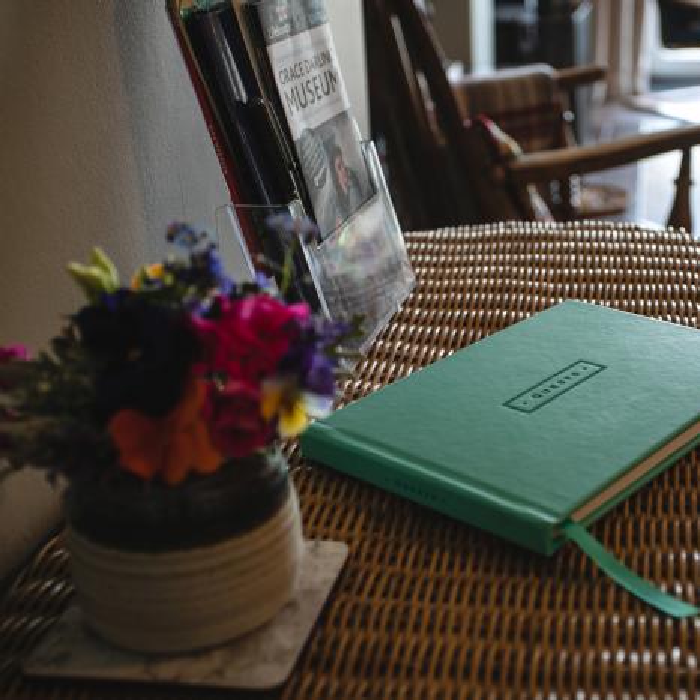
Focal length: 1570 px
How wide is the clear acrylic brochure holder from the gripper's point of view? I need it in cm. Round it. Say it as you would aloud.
twelve centimetres

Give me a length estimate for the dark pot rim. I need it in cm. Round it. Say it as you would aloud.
ten centimetres

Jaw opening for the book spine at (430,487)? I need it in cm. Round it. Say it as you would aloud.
two centimetres

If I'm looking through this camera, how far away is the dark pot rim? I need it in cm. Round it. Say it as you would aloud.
seventy centimetres

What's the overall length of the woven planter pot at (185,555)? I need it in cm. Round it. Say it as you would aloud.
eleven centimetres

